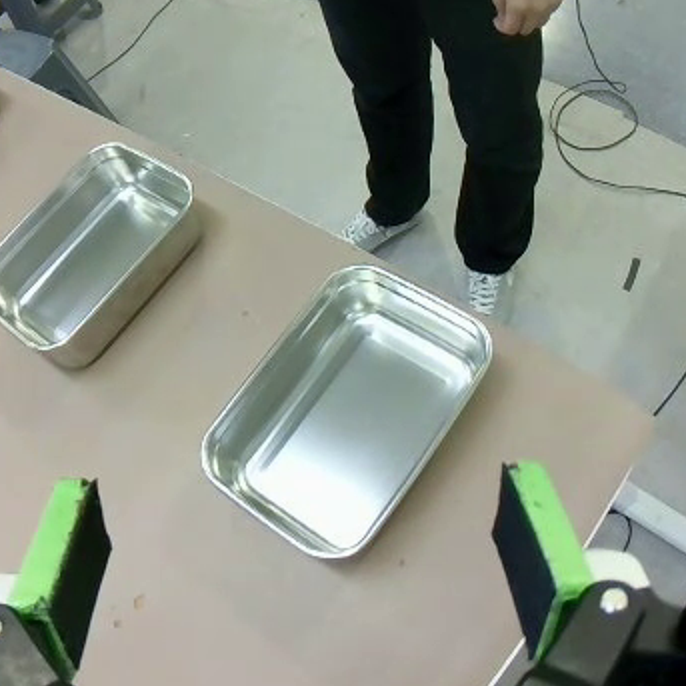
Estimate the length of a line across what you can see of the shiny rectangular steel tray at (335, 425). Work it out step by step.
Actual span ≈ 19.1 cm
Edges: (264, 520), (429, 294)
Apparent span = √((429 − 264)² + (520 − 294)²) = 280 px
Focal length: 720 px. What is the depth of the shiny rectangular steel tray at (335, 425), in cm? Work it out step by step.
Depth = focal length × actual span ÷ apparent span = 720 × 19.1 ÷ 280 = 49.1 cm
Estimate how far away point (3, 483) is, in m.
0.536
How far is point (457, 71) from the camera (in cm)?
100.1
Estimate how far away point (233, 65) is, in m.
2.109
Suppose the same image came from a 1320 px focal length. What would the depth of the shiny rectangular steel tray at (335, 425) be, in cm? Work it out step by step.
Depth = focal length × actual span ÷ apparent span = 1320 × 19.1 ÷ 280 = 90.0 cm
